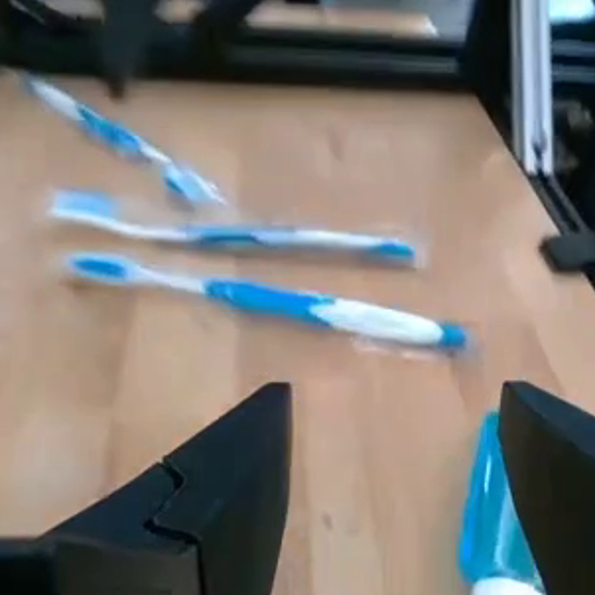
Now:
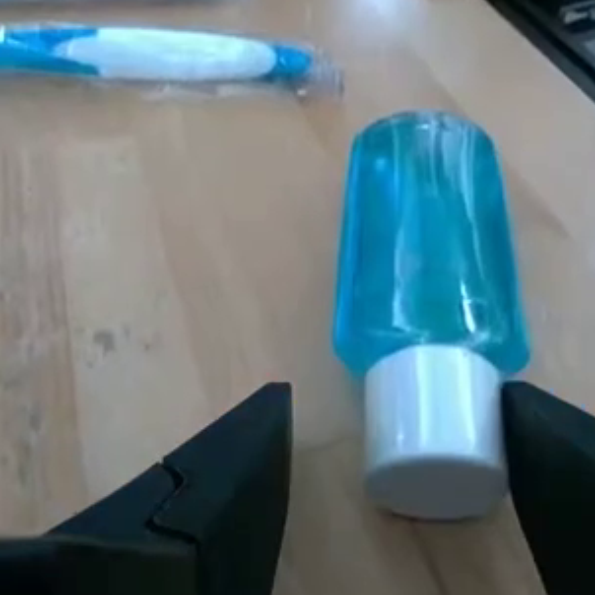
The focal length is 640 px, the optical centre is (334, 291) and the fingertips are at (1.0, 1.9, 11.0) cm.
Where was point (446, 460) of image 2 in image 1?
out of view
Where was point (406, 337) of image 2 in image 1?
[501, 570]
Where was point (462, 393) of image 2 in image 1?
out of view
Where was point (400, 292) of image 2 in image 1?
[501, 541]
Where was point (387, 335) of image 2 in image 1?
[490, 565]
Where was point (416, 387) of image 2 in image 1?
out of view
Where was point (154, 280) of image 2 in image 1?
[357, 486]
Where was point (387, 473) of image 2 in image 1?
out of view
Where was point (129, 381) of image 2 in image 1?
[339, 550]
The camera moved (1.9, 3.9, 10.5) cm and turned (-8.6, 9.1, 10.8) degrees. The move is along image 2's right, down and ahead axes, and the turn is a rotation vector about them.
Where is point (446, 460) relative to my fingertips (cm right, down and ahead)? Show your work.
Match in image 1: out of view, so can't triangulate
Estimated depth ~ 9.1 cm
Right of the camera = (x - centre x) * depth / focal length = (446 - 334) * 9.1 / 640 = 1.6 cm
Down from the camera = (y - centre y) * depth / focal length = (460 - 291) * 9.1 / 640 = 2.4 cm
From the fingertips = (right, down, depth) - fingertips = (1.6, 2.4, 9.1) - (1.0, 1.9, 11.0) = (0.6, 0.5, -1.9) cm
Would the fingertips close on that exact spot? yes
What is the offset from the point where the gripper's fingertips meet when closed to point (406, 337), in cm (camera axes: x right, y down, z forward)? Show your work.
Match in image 1: (501, 570)
Lens distortion: small
With the camera's turn undone = (501, 570) rotated by (8.6, -9.1, -10.8) degrees = (427, 432)
Parallax in y = 432 - 337 = 95 px
Pixels from centre = 432 - 291 = 141 px
Depth = (focal length * move down - pixels from centre * move ahead) / parallax = (640 * 3.9 - 141 * 10.5) / 95 = (2496 - 1480.5) / 95 = 1015.5 / 95 = 10.7 cm
Right of the camera = (x - centre x) * depth / focal length = (406 - 334) * 10.7 / 640 = 1.2 cm
Down from the camera = (y - centre y) * depth / focal length = (337 - 291) * 10.7 / 640 = 0.8 cm
From the fingertips = (right, down, depth) - fingertips = (1.2, 0.8, 10.7) - (1.0, 1.9, 11.0) = (0.2, -1.1, -0.3) cm
Would the fingertips close on that exact spot? maybe
